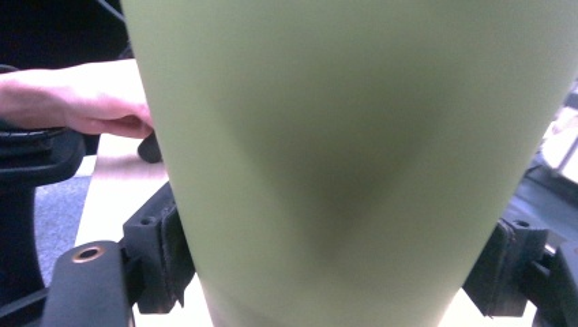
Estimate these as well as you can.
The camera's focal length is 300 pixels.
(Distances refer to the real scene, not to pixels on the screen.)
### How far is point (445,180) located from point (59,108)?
They're about 27.3 centimeters apart.

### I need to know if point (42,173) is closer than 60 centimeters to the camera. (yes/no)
Yes.

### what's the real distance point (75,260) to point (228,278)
About 3.1 centimeters.

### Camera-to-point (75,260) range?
Around 6.1 centimeters.

